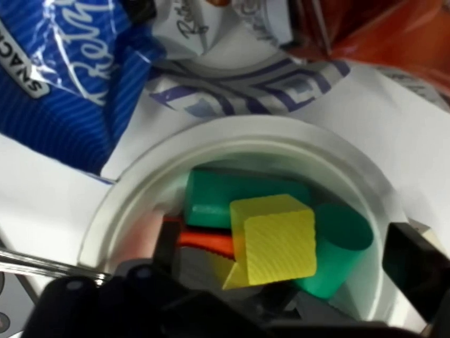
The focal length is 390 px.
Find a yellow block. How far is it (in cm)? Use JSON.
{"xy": [280, 247], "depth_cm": 16.2}
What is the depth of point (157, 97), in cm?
17.7
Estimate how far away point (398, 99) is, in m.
0.23
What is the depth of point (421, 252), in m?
0.13
